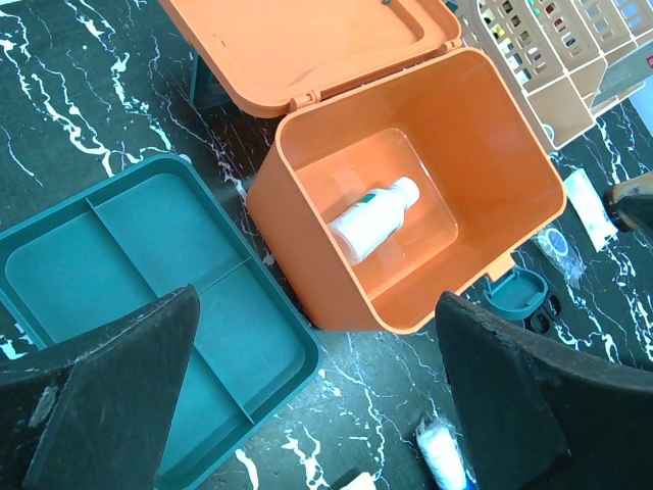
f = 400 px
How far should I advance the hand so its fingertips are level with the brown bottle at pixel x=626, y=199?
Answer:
16.4 cm
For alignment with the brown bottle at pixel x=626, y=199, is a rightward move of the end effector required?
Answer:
yep
